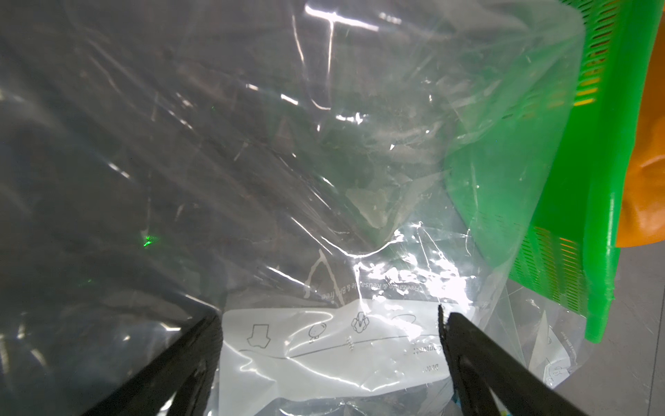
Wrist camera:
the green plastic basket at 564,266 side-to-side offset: 0.166 meters right.
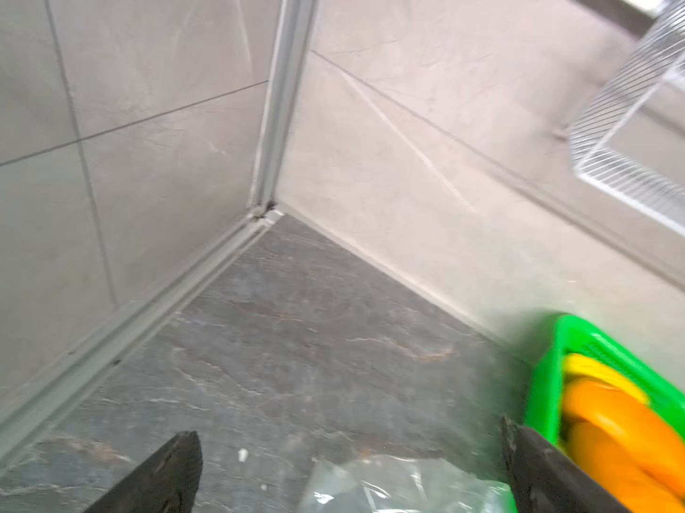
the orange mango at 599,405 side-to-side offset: 0.288 meters right.
